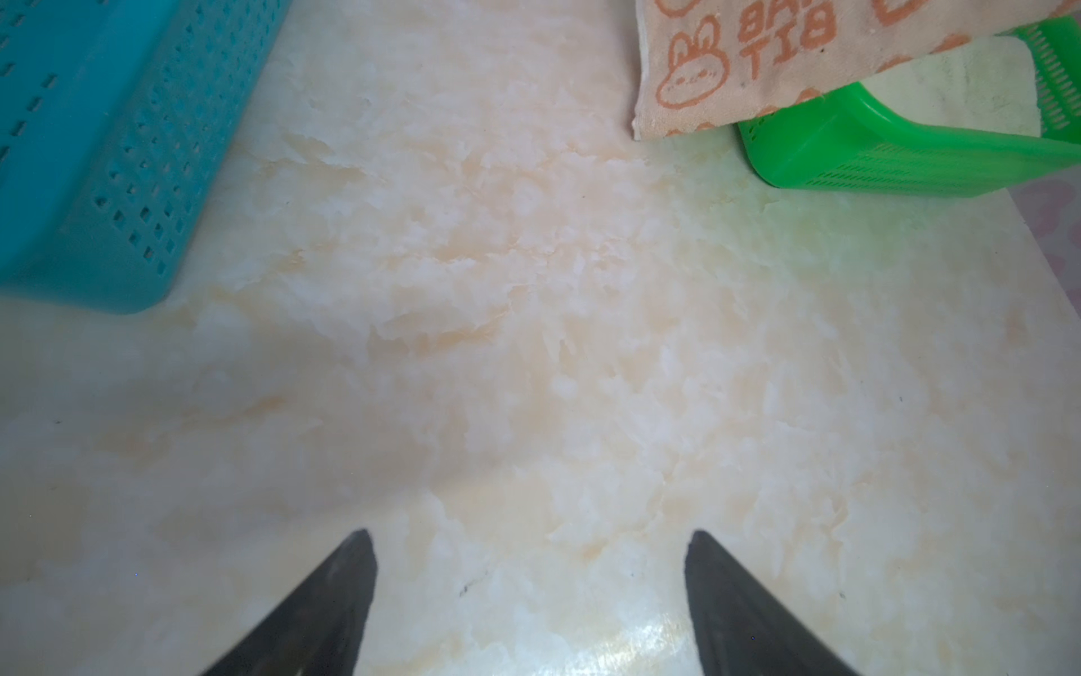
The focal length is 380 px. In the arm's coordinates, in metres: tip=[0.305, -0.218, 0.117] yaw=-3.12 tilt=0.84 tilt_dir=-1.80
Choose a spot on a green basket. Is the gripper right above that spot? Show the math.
Green basket: at (835, 142)
Spot straight below the gripper: (467, 516)
Offset right in the image ~ 0.235 m
Offset up in the image ~ 0.220 m
Image right, in the arm's axes = (cos(yaw), sin(yaw)) = (cos(-3.12), sin(-3.12)) = (-1.000, -0.022)
Image up, in the arm's axes = (-sin(yaw), cos(yaw)) = (0.022, -1.000)
Move = offset right * image right + offset up * image up = 0.235 * (-1.000, -0.022) + 0.220 * (0.022, -1.000) = (-0.230, -0.225) m
New position = tip + move = (0.305, -0.218) + (-0.230, -0.225) = (0.075, -0.443) m
Distance to move = sqrt((-0.230)**2 + (-0.225)**2) = 0.322 m
Lined up (within 0.02 m)? 0.322 >= 0.02, so no
